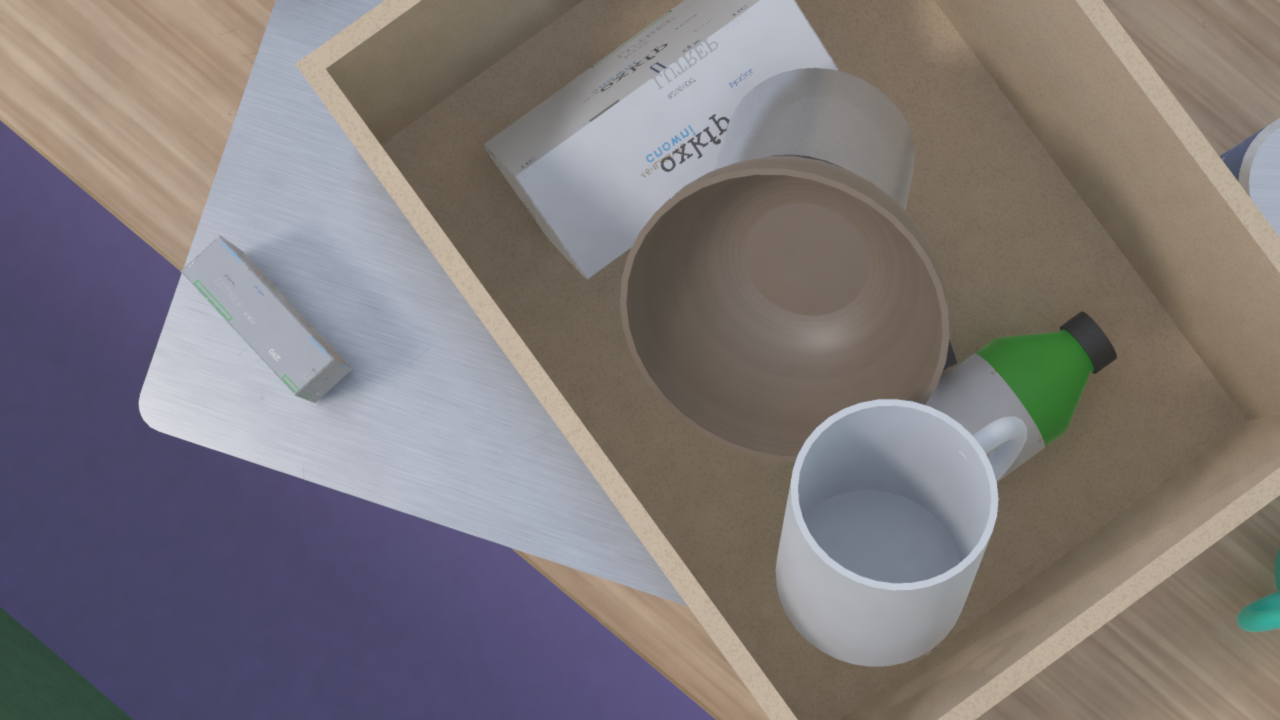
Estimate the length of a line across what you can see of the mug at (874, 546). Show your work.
Physical size ≈ 12.3 cm
Edge pixels: (834, 657), (927, 406)
Size in the image = √((927 − 834)² + (657 − 406)²) = 268 px
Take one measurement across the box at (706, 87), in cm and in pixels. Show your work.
Physical size ≈ 16.3 cm
Edge pixels: (531, 214), (805, 17)
Size in the image = √((805 − 531)² + (214 − 17)²) = 337 px
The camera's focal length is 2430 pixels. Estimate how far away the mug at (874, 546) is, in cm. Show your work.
Distance = focal length × physical size ÷ size in the image = 2430 × 12.3 ÷ 268 = 111.5 cm
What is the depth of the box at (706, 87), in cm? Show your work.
Distance = focal length × physical size ÷ size in the image = 2430 × 16.3 ÷ 337 = 117.5 cm
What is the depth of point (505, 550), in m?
2.042
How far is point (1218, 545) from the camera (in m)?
1.261
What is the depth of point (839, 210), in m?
1.093
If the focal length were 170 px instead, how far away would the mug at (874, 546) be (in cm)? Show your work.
Distance = focal length × physical size ÷ size in the image = 170 × 12.3 ÷ 268 = 7.8 cm
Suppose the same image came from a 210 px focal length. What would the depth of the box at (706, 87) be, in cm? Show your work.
Distance = focal length × physical size ÷ size in the image = 210 × 16.3 ÷ 337 = 10.2 cm
